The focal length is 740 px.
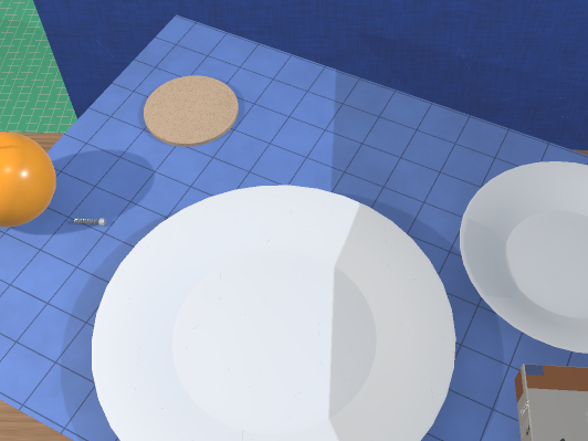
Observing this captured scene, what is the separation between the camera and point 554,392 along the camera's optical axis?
1.625ft

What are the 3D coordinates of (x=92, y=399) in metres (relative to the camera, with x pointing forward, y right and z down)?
(0.530, -0.145, 0.129)

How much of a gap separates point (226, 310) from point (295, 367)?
0.237ft

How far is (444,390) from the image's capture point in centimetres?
50.8

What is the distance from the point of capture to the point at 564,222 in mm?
607

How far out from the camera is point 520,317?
1.778 feet

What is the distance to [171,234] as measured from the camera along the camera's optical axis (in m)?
0.59

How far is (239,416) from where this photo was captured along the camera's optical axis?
516 millimetres

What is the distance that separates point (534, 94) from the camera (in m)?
1.06

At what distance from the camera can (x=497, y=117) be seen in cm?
110.4

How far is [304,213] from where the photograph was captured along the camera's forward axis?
0.61 metres

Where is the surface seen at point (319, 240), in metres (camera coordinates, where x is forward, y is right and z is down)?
(0.597, 0.021, 0.016)

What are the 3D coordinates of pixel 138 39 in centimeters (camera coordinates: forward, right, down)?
(102.6, -21.4, -25.0)
